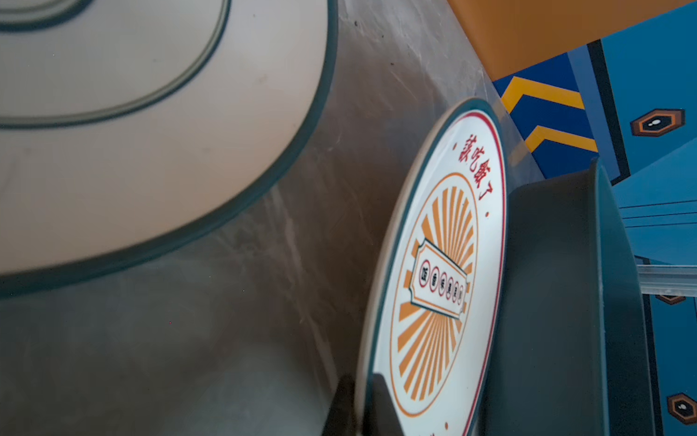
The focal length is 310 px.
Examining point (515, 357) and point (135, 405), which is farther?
point (515, 357)

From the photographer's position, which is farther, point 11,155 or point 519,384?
point 519,384

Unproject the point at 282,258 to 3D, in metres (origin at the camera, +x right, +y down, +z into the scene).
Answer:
(-0.024, 0.014, 0.117)

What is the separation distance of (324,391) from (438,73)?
0.194 m

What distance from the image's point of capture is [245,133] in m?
0.098

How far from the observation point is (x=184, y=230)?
7.9cm

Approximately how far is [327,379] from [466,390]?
0.326 feet

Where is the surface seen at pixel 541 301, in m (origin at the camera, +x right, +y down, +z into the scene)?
(0.127, 0.051, 0.200)

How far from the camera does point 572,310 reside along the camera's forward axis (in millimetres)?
183

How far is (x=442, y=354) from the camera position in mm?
161

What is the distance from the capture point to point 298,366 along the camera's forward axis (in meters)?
0.119

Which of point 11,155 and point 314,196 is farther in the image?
point 314,196

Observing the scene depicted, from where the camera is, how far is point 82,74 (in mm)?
79

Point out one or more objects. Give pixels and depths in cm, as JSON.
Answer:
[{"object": "sunburst plate", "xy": [439, 288], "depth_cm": 15.4}]

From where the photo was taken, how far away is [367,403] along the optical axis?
7.8cm

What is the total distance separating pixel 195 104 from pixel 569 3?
0.311 m

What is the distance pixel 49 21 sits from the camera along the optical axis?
0.075m

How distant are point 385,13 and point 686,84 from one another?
32.1 cm
